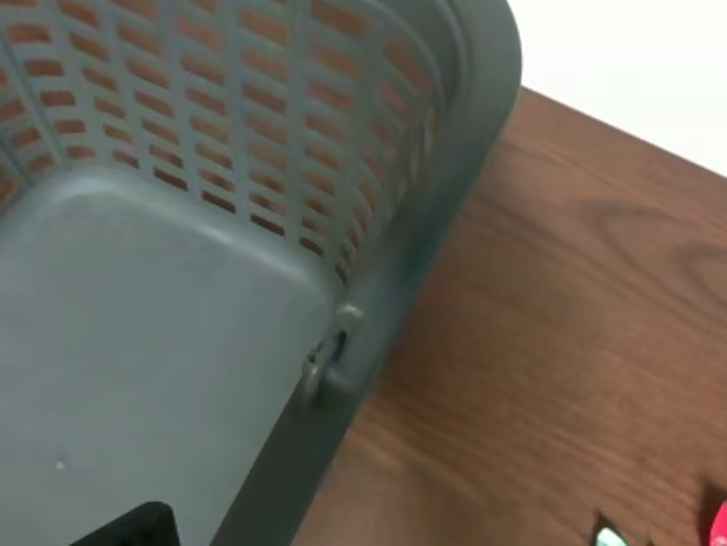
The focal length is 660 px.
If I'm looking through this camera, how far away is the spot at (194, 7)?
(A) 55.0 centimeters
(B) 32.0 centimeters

B

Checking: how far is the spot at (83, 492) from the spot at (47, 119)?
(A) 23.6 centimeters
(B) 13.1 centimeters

A

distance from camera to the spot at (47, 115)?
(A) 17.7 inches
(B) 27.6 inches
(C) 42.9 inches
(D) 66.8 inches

A

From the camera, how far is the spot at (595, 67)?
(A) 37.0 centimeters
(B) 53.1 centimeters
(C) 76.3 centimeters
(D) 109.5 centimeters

B

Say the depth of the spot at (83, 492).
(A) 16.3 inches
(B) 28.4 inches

A

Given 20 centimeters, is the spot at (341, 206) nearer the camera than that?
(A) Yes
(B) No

B

